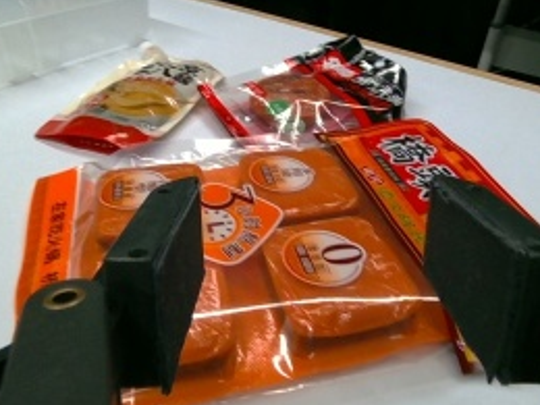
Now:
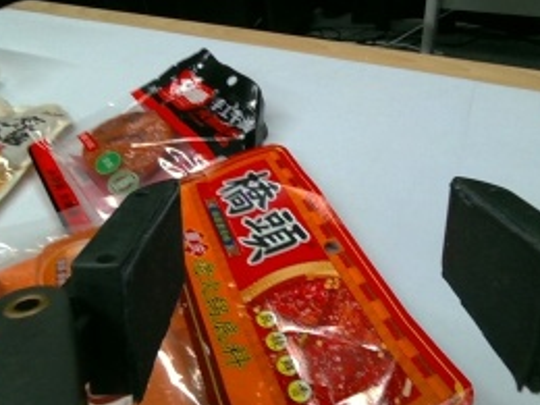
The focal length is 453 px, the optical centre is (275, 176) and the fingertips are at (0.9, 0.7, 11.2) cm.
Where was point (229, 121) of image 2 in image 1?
[379, 95]
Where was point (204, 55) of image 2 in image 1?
[351, 41]
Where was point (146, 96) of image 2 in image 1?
[299, 65]
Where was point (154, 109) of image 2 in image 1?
[308, 75]
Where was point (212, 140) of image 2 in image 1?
[366, 106]
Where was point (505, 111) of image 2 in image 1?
out of view
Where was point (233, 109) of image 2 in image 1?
[382, 86]
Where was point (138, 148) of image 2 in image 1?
[301, 102]
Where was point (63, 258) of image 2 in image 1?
[265, 165]
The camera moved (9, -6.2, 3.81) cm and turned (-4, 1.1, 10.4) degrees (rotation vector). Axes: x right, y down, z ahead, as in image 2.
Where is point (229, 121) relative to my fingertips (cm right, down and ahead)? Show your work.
Match in image 1: (379, 95)
Lens distortion: small
Without the rotation = (379, 95) rotated by (4, -1.1, -10.4) degrees = (352, 45)
Disparity in x = 352 - 229 = 123 px
Pixels from centre = 352 - 275 = 77 px
Depth = (focal length · move right - pixels from centre · move ahead) / disparity = (453 · 9 - 77 · 3.81) / 123 = (4077 - 293.37) / 123 = 3783.63 / 123 = 30.8 cm
Right of the camera = (x - centre x) · depth / focal length = (229 - 275) · 30.8 / 453 = -3.1 cm
Down from the camera = (y - centre y) · depth / focal length = (121 - 176) · 30.8 / 453 = -3.7 cm
From the fingertips = (right, down, depth) - fingertips = (-3.1, -3.7, 30.8) - (0.9, 0.7, 11.2) = (-4.0, -4.4, 19.6) cm
If I closed now, would that point be between the fingertips? no
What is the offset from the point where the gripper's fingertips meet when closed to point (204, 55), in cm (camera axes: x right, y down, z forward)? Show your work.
Match in image 1: (351, 41)
Lens distortion: small
Without the rotation = (351, 41) rotated by (4, -1.1, -10.4) degrees = (315, -5)
Disparity in x = 315 - 204 = 111 px
Pixels from centre = 315 - 275 = 40 px
Depth = (focal length · move right - pixels from centre · move ahead) / disparity = (453 · 9 - 40 · 3.81) / 111 = (4077 - 152.4) / 111 = 3924.6 / 111 = 35.4 cm
Right of the camera = (x - centre x) · depth / focal length = (204 - 275) · 35.4 / 453 = -5.5 cm
Down from the camera = (y - centre y) · depth / focal length = (55 - 176) · 35.4 / 453 = -9.5 cm
From the fingertips = (right, down, depth) - fingertips = (-5.5, -9.5, 35.4) - (0.9, 0.7, 11.2) = (-6.4, -10.2, 24.2) cm
If I closed now, would that point be between the fingertips? no
